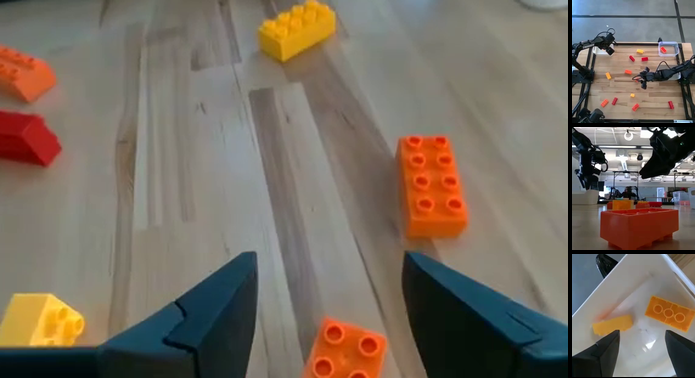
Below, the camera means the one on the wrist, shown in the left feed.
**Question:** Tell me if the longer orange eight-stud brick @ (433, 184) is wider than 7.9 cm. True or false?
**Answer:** False.

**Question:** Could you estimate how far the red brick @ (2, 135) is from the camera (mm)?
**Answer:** 258 mm.

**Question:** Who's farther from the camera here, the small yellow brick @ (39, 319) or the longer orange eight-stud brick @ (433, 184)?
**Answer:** The longer orange eight-stud brick.

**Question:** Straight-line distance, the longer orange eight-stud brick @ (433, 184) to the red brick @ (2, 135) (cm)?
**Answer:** 27.8 cm.

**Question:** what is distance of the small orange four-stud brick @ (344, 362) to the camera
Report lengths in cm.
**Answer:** 17.5 cm.

